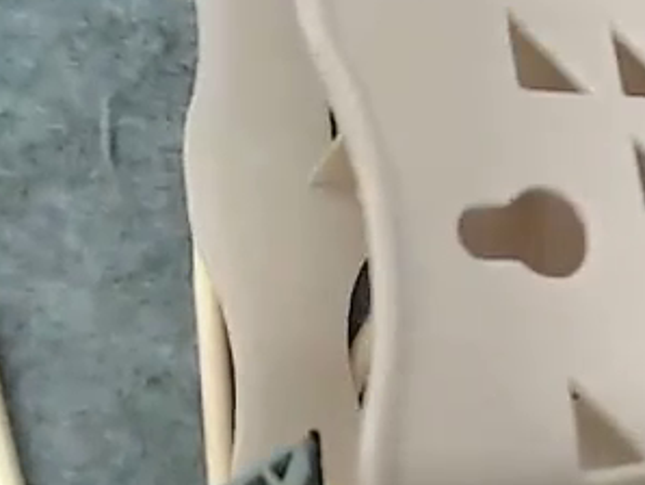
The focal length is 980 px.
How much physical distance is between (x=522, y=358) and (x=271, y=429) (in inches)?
3.00

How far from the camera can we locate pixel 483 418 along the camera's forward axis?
113mm

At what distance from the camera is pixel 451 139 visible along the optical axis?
123 mm

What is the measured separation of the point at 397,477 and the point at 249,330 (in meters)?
0.08

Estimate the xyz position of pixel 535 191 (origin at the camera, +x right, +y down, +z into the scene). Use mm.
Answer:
(27, -7, 125)

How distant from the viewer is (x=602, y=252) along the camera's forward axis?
0.411ft

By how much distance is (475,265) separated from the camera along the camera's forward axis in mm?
118

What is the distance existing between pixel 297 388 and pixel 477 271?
0.08 m

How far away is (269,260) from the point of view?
0.19 meters

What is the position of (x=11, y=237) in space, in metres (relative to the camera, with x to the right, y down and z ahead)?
(-0.055, 0.000, 0.185)

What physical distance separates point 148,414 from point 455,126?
8.5cm

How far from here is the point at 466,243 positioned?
122 mm

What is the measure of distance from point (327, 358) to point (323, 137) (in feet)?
0.15

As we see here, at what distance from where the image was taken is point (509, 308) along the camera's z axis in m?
0.12

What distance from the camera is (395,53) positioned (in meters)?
0.12

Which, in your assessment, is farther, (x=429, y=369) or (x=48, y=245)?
(x=48, y=245)

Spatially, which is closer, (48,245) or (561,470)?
(561,470)

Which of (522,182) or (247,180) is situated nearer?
(522,182)

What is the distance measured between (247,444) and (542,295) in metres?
0.08

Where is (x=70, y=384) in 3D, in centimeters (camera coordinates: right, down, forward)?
(-4.4, 2.5, 17.7)

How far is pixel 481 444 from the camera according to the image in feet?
0.37
